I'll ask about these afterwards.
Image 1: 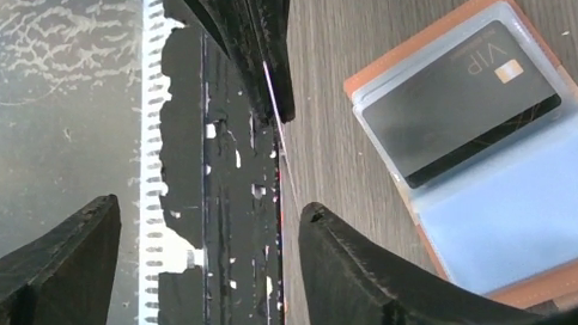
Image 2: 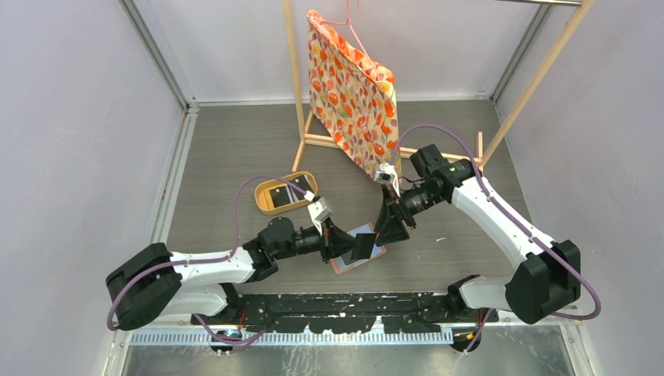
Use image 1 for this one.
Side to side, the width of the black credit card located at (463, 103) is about 54 millimeters.
